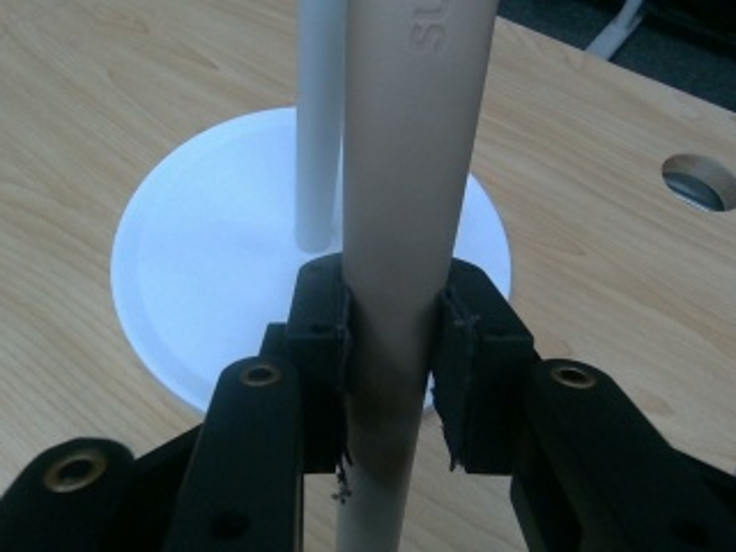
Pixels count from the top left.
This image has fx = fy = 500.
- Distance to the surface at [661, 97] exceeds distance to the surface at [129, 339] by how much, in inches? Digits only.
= 5.8
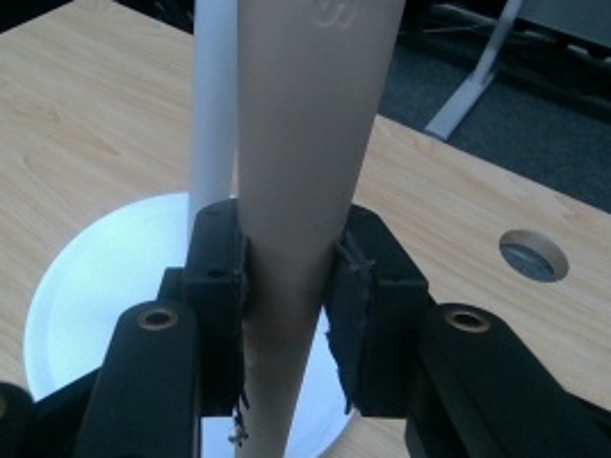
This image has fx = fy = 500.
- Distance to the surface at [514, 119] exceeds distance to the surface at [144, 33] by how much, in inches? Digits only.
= 39.8
